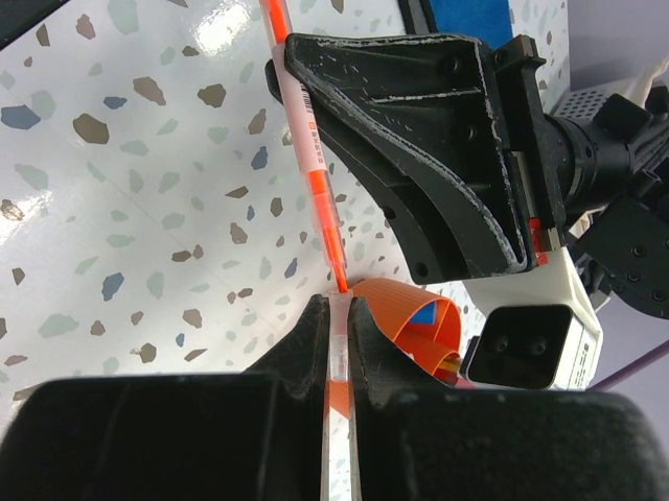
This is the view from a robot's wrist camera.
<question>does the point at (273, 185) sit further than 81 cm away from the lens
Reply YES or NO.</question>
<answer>NO</answer>
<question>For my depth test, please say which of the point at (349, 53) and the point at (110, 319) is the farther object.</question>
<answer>the point at (110, 319)</answer>
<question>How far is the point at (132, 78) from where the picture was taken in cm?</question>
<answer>roughly 23.6 cm</answer>
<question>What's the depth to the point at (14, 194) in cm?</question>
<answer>roughly 21.4 cm</answer>
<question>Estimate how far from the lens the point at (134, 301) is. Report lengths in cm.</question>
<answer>roughly 27.7 cm</answer>
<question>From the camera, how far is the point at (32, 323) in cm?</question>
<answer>roughly 23.8 cm</answer>
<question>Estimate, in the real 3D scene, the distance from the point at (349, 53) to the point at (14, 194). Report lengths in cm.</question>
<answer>roughly 19.1 cm</answer>
